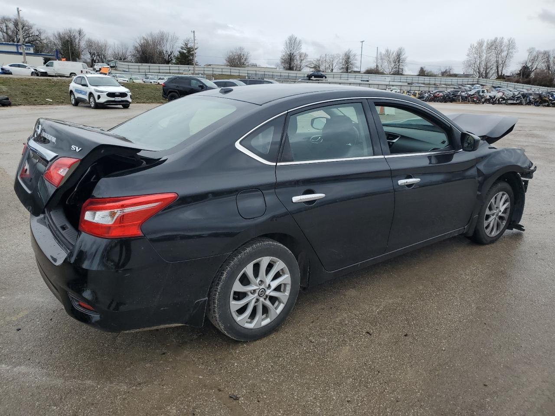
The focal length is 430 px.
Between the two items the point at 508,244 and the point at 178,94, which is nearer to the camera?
the point at 508,244

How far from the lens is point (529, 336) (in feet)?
9.97

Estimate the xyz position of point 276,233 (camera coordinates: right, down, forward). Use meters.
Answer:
(-0.01, 0.17, 2.81)

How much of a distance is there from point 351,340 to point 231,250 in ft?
3.57

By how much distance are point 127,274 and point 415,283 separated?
8.39ft

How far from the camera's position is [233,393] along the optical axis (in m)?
2.42

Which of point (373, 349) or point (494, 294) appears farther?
point (494, 294)

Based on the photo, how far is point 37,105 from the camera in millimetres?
19938

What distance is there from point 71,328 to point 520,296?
11.7ft

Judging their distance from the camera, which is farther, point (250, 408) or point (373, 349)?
point (373, 349)

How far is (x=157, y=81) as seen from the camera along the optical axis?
61.5 metres

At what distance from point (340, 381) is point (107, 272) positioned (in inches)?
58.3

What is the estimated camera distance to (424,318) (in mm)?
3238

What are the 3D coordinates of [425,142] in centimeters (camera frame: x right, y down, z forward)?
(137, -61, 396)

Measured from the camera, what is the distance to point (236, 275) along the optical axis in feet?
8.64

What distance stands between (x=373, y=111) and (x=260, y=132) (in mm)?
1089

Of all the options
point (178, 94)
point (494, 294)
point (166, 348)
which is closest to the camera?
point (166, 348)

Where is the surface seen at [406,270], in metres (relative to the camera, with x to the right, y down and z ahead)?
(1.23, 0.60, 4.07)

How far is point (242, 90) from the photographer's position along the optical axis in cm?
357

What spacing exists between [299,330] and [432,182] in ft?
5.69

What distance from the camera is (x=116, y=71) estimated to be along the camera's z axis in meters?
77.8

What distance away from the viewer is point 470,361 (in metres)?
2.75

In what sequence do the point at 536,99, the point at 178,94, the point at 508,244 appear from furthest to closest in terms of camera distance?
the point at 536,99 → the point at 178,94 → the point at 508,244
